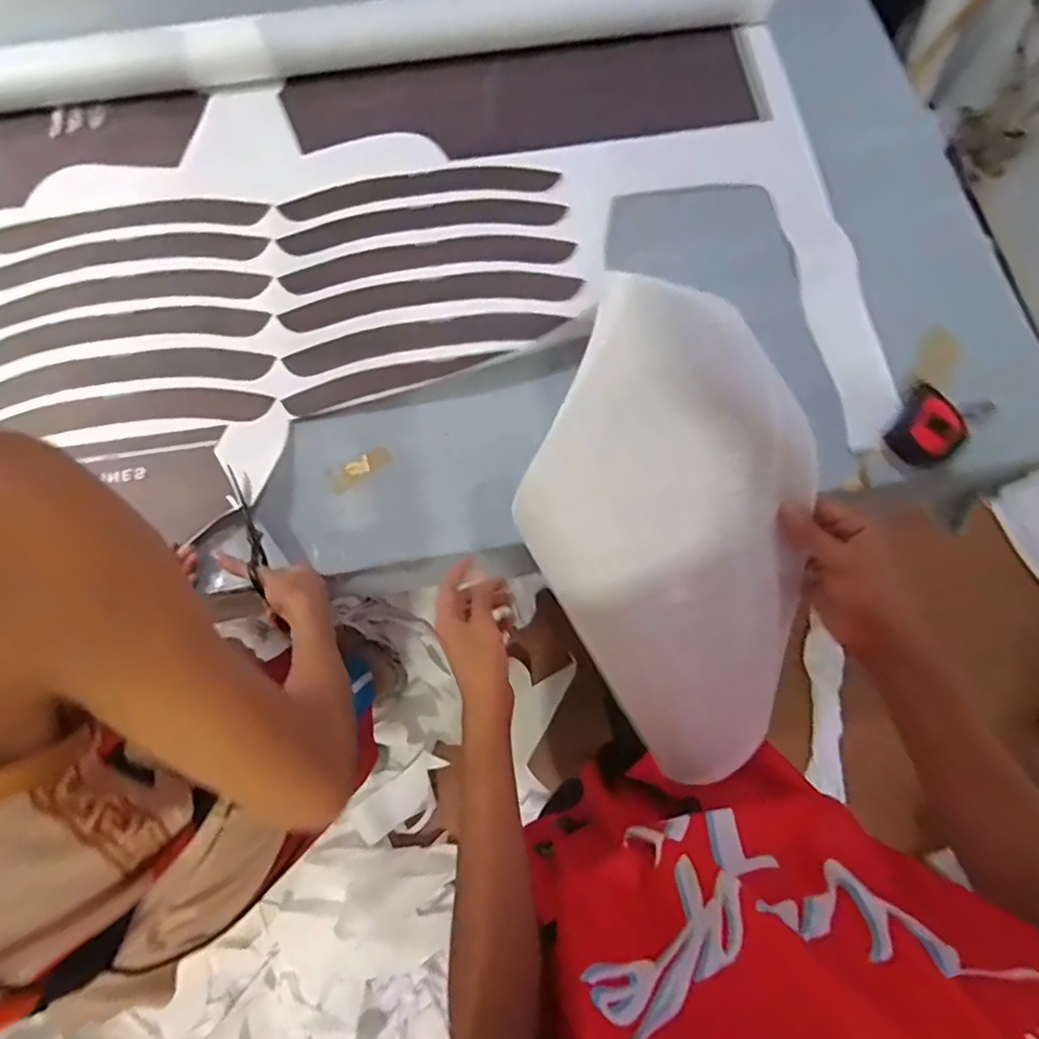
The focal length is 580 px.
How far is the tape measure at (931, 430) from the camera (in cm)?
75.2
